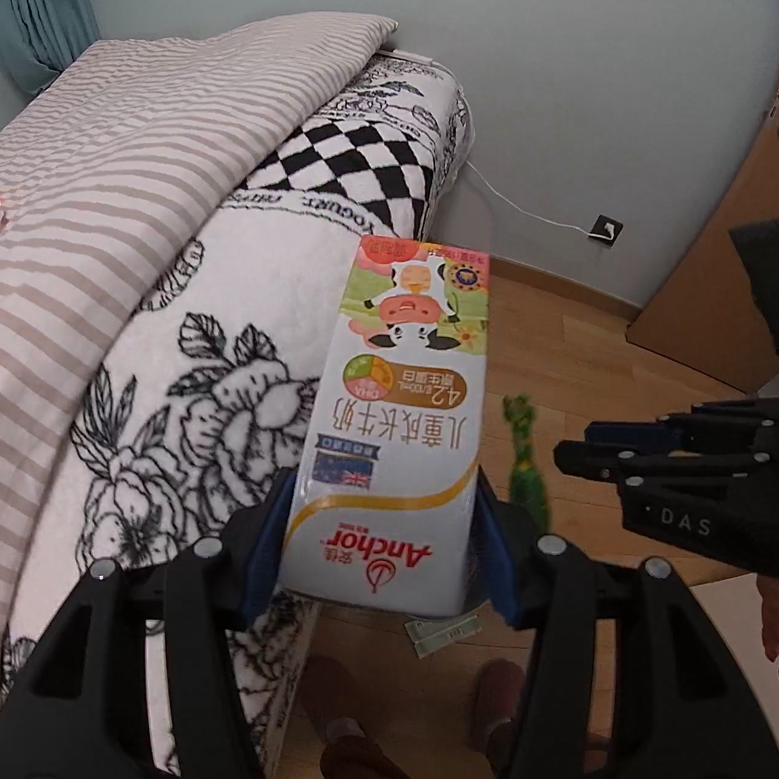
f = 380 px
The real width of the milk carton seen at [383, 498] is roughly 1.8 in.
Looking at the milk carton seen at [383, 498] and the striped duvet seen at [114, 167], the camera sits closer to the milk carton.
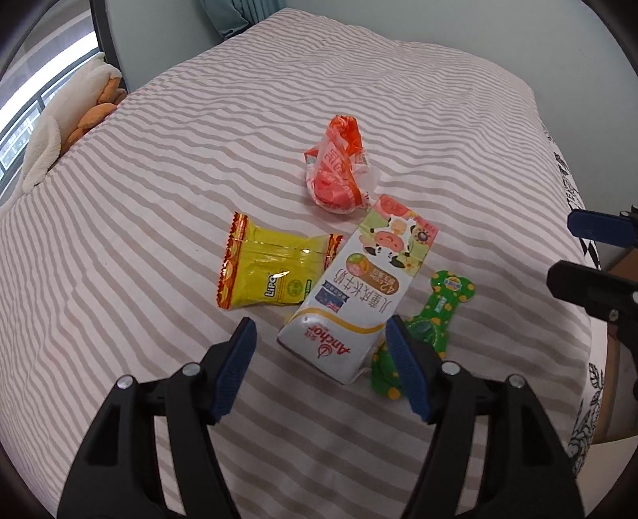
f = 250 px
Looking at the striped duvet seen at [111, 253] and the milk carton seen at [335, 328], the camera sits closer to the milk carton.
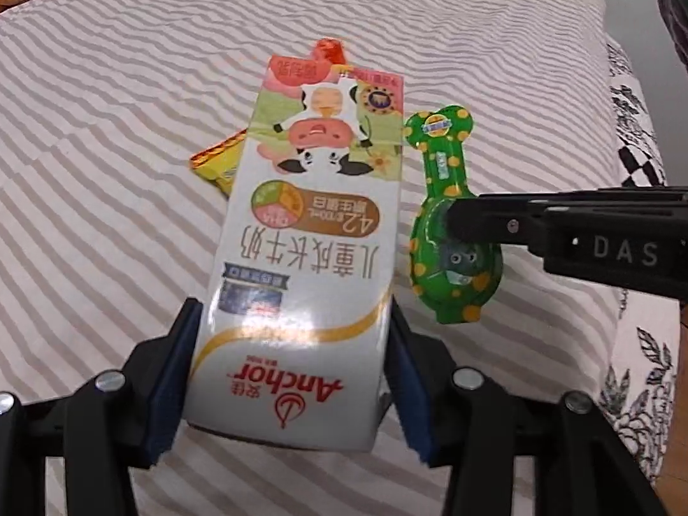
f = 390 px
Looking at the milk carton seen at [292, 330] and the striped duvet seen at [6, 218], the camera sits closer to the milk carton.
